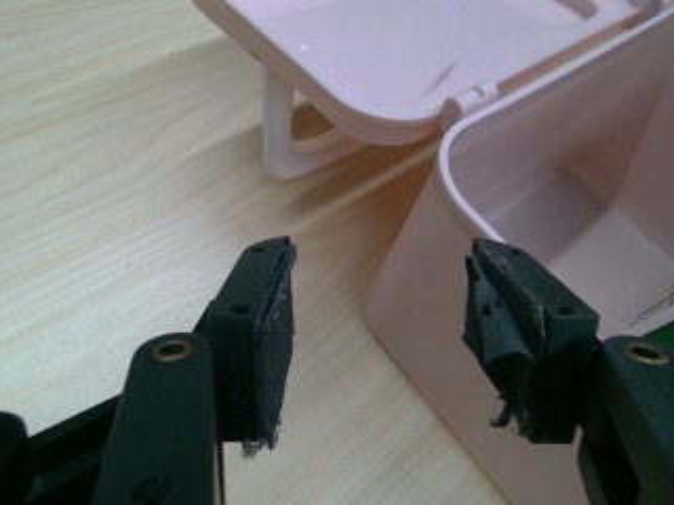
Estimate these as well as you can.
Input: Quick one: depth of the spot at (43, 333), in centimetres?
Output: 21.7 cm
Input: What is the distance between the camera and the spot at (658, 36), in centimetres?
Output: 22.6 cm
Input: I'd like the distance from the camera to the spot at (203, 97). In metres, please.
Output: 0.304 m
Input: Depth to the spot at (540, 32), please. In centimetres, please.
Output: 23.1 cm
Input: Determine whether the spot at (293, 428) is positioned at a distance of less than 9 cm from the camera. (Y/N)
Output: N
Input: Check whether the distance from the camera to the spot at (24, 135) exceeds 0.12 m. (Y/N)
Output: Y
